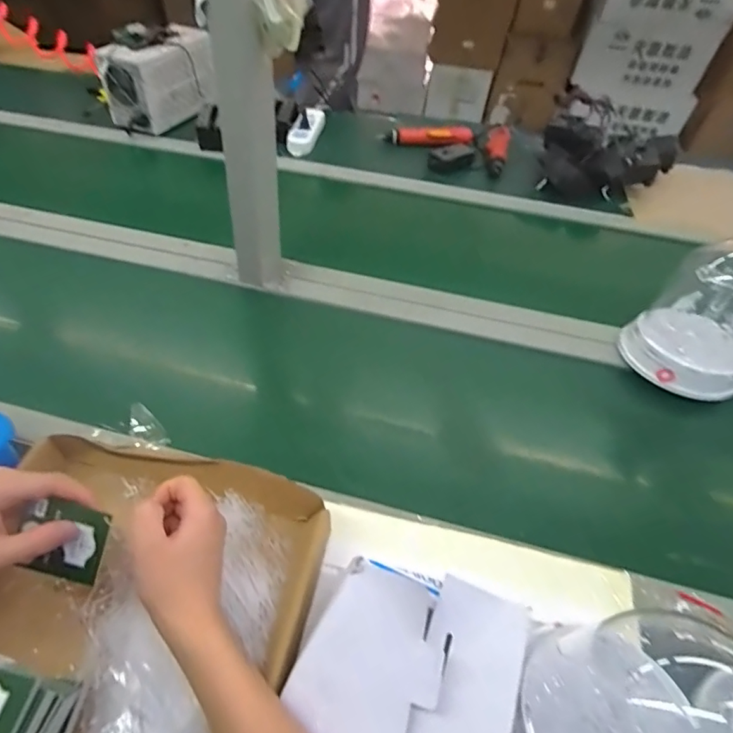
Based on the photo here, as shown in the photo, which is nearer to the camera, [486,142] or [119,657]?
[119,657]

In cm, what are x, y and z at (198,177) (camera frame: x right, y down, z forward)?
(-38.5, -43.1, 104.9)

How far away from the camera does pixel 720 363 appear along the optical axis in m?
0.639

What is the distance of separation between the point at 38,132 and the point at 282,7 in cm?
90.3

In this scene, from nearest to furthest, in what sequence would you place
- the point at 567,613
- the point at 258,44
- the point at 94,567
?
the point at 94,567 → the point at 567,613 → the point at 258,44

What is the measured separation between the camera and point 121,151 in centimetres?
104.3

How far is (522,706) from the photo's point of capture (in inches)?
14.84

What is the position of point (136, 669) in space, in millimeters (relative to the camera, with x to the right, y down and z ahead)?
(-187, 245, 367)

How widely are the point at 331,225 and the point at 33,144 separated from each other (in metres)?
0.726

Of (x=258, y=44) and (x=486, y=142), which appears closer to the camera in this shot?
(x=258, y=44)

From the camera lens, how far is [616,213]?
3.159ft

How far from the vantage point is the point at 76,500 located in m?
0.359

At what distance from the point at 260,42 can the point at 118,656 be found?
0.636m

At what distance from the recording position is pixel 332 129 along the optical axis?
115.7cm

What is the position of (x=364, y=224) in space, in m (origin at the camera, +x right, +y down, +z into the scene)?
(-0.010, -0.364, 1.215)

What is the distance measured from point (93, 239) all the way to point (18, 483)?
0.579 metres

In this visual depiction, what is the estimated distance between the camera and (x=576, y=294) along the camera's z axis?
114.0 cm

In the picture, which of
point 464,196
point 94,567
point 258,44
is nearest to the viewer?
point 94,567

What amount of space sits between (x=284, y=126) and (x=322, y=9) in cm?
136.2

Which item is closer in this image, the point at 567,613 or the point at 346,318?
the point at 567,613

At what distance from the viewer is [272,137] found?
630 millimetres

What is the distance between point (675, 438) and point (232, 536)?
570 mm

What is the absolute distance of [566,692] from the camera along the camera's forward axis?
0.379 metres
